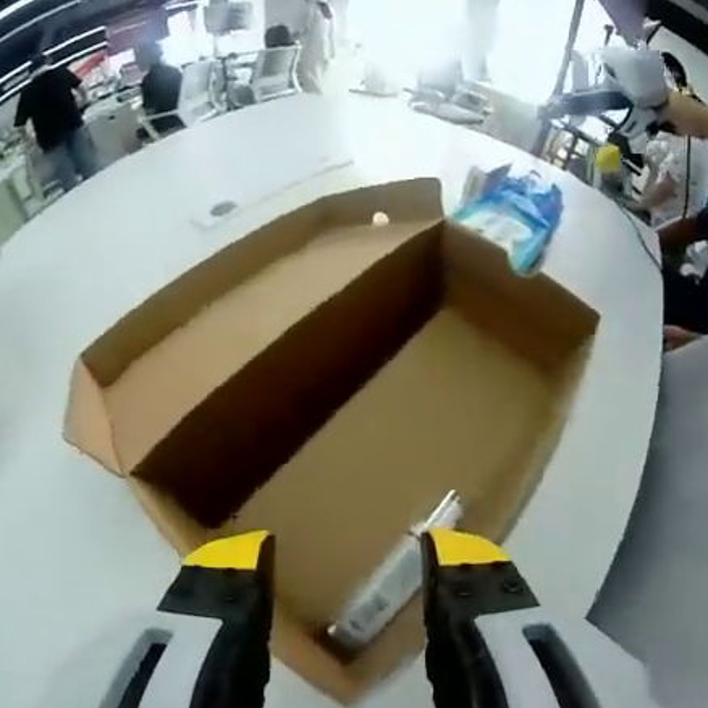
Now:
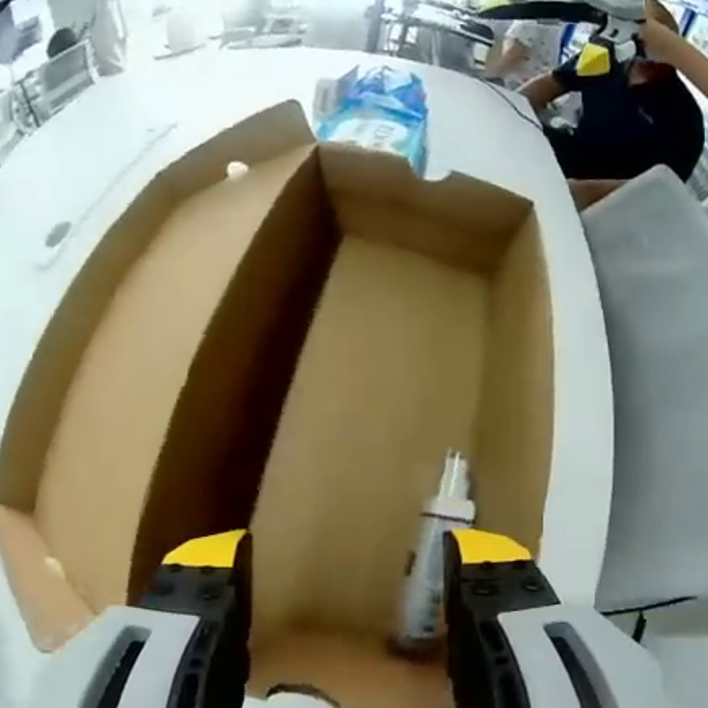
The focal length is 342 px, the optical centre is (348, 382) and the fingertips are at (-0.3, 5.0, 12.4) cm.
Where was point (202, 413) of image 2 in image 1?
[264, 391]
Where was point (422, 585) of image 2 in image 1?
[373, 590]
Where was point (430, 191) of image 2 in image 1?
[518, 285]
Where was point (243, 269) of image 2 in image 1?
[343, 294]
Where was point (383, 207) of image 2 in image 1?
[480, 289]
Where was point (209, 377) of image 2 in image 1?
[284, 362]
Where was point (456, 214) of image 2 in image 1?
[534, 310]
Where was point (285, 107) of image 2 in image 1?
[430, 182]
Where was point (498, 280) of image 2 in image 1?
[552, 377]
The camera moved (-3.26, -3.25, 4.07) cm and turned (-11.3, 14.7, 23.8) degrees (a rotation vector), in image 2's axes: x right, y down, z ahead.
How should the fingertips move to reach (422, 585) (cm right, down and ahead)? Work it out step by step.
Match in image 1: (373, 590)
Lens distortion: too large to triangulate
Estimated depth ≈ 15.4 cm
Right of the camera ≈ 3.9 cm
Down from the camera ≈ 10.7 cm
From the fingertips = (right, down, depth) - fingertips = (3.9, 10.7, 15.4) - (-0.3, 5.0, 12.4) = (4.2, 5.7, 3.0) cm
Between the fingers? no
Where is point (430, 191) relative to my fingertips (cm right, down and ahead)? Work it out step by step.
Match in image 1: (518, 285)
Lens distortion: too large to triangulate
Estimated depth ≈ 20.0 cm
Right of the camera ≈ 5.5 cm
Down from the camera ≈ -12.9 cm
From the fingertips = (right, down, depth) - fingertips = (5.5, -12.9, 20.0) - (-0.3, 5.0, 12.4) = (5.8, -17.9, 7.6) cm
Between the fingers? no
